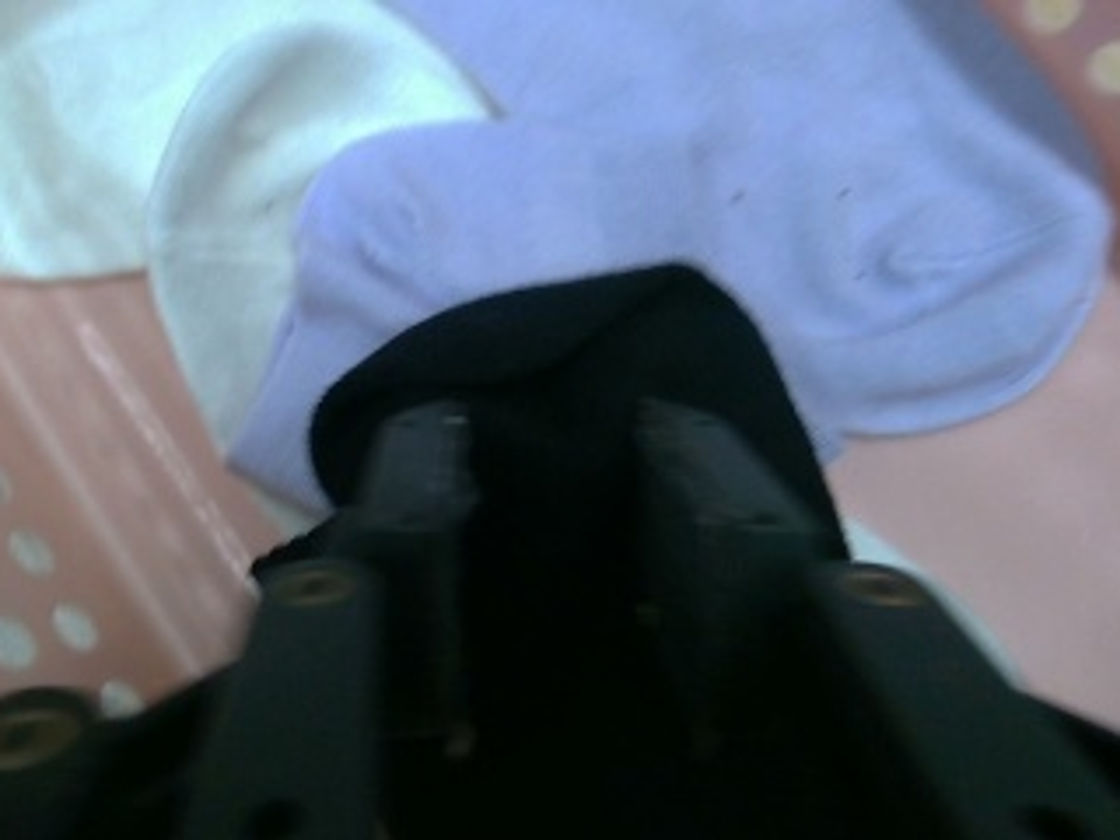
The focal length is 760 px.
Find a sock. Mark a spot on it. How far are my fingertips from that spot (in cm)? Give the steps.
Where the fingertips would meet: at (541, 463), depth ≈ 11.2 cm
Sock: at (824, 148), depth ≈ 14.4 cm
Forward = object depth - fingertip depth = 14.4 - 11.2 = 3.2 cm
Right of the fingertips ≈ 5.6 cm
Down from the fingertips ≈ -5.8 cm
Straight-line distance = sqrt(forward^2 + right^2 + down^2) = sqrt(3.2^2 + 5.6^2 + (-5.8)^2) = 8.7 cm
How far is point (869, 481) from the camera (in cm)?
13.8
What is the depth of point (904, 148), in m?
0.142
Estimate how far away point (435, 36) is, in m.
0.153
